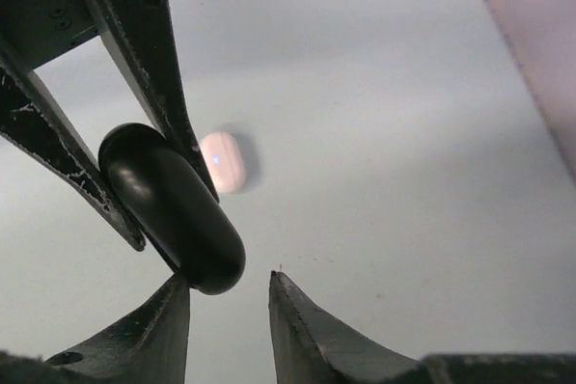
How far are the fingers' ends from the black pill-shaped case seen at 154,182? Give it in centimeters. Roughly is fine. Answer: About 5 centimeters.
